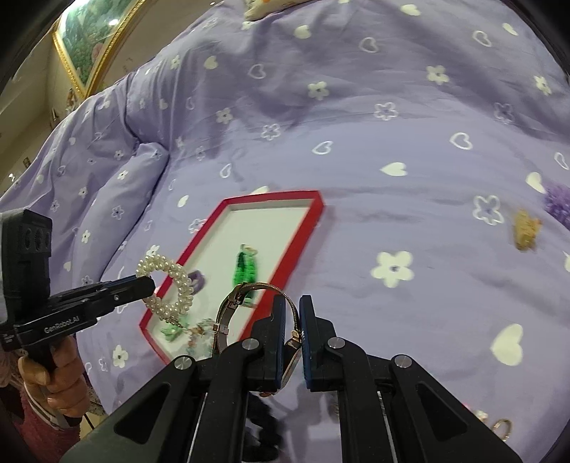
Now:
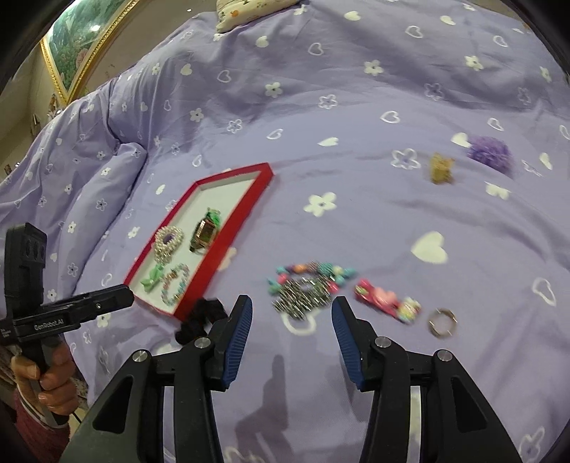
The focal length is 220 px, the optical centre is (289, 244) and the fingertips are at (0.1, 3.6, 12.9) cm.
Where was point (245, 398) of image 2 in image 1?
out of view
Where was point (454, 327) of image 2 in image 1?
[509, 431]
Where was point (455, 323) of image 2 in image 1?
[511, 428]
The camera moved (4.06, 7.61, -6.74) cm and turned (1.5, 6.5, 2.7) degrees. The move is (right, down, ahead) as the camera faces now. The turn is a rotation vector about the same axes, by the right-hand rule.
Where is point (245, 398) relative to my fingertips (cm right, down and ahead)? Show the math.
Same point in image 1: out of view, so can't triangulate
Estimated depth: about 14.3 cm
Right of the camera: about -3.5 cm
Down from the camera: about 12.5 cm
From the fingertips = (right, down, depth) - fingertips = (-3.5, 12.5, 14.3) - (0.1, 3.6, 12.9) = (-3.6, 8.9, 1.4) cm
Between the fingers? no
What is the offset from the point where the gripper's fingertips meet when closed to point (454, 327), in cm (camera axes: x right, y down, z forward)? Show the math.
Same point in image 1: (509, 431)
Lens distortion: too large to triangulate
Estimated depth: about 12.8 cm
Right of the camera: about 13.0 cm
Down from the camera: about 6.6 cm
From the fingertips = (right, down, depth) - fingertips = (13.0, 6.6, 12.8) - (0.1, 3.6, 12.9) = (12.9, 3.0, -0.1) cm
Between the fingers? no
